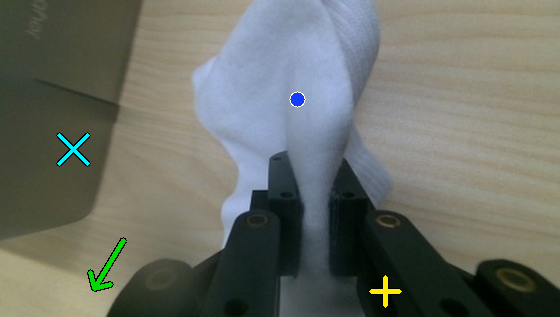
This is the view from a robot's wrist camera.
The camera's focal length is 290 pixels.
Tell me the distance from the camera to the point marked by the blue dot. 0.088 m from the camera.
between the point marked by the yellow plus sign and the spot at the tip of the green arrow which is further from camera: The spot at the tip of the green arrow is the farther one.
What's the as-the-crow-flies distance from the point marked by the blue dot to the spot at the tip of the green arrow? approx 0.160 m
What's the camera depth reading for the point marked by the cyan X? Approximately 0.140 m.
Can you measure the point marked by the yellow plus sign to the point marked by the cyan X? I get 0.150 m.
